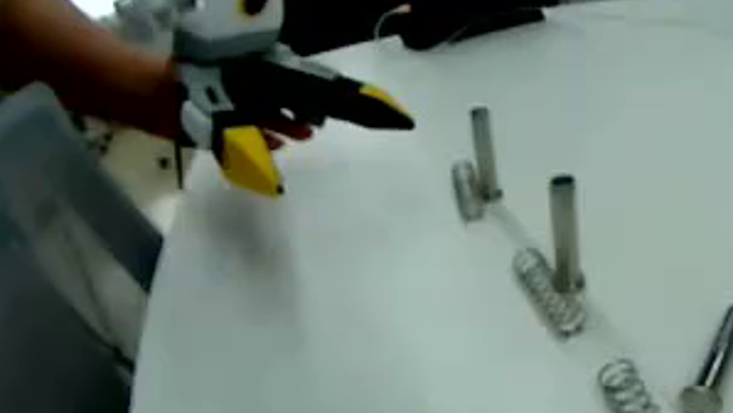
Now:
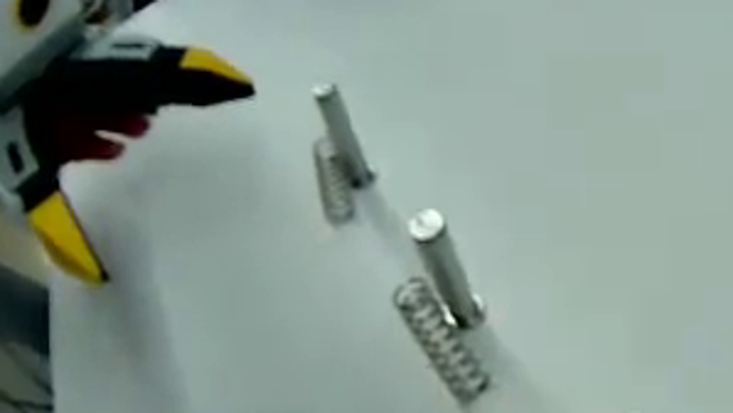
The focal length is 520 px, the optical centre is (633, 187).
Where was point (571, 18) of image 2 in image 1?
[668, 113]
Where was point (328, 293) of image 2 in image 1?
[454, 262]
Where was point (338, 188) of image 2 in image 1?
[472, 196]
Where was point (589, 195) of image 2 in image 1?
[676, 221]
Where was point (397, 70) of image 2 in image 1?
[523, 133]
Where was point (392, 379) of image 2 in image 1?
[501, 319]
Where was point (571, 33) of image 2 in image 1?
[668, 123]
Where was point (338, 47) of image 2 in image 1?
hidden
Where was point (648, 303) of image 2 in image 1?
[719, 289]
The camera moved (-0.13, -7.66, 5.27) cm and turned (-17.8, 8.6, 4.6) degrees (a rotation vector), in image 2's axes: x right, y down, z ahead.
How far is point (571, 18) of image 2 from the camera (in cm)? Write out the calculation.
Match in image 1: (668, 113)
Lens distortion: too large to triangulate
Depth by eye ~ 34.6 cm
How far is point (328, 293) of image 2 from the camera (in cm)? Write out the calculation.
Match in image 1: (454, 262)
Lens distortion: too large to triangulate
Depth by eye ~ 19.3 cm
